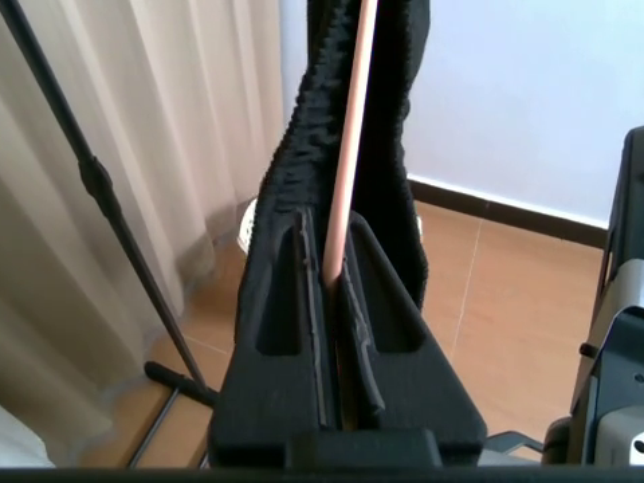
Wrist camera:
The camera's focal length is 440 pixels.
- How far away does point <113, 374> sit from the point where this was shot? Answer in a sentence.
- The scene depth at point <113, 374> is 113.8 cm.
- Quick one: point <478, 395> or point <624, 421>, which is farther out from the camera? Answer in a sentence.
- Comparing point <624, 421> with point <478, 395>, the object at greater depth is point <478, 395>.
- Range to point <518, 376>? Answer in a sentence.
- The camera is separated from point <518, 376> by 123.9 cm.
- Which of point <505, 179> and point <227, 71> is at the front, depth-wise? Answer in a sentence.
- Weighing point <505, 179> against point <227, 71> for camera distance, the nearer is point <227, 71>.
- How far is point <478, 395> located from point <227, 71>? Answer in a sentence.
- Point <227, 71> lies at a distance from point <478, 395> of about 108.9 cm.
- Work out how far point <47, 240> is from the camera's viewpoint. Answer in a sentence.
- The z-distance from the camera to point <47, 240> is 79.6 cm.
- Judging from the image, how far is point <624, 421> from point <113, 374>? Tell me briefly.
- Straight-line distance, point <624, 421> to point <113, 374>: 115.3 cm.
